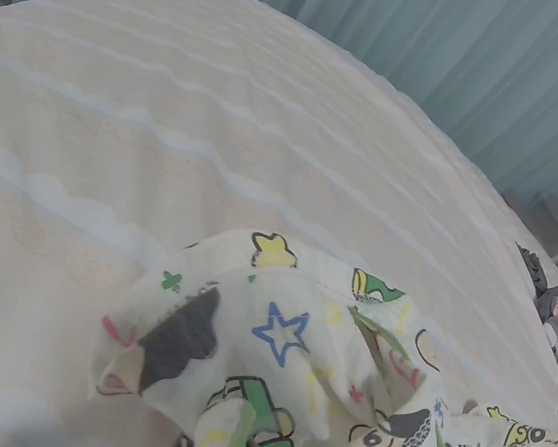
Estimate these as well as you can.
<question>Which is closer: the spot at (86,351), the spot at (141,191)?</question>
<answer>spot at (86,351)</answer>
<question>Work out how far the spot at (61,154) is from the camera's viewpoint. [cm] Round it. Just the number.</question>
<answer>11</answer>
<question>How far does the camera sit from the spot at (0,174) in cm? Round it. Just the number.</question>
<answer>9</answer>
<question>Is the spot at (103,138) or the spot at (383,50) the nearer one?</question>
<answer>spot at (103,138)</answer>
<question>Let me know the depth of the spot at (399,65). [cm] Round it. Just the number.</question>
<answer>109</answer>
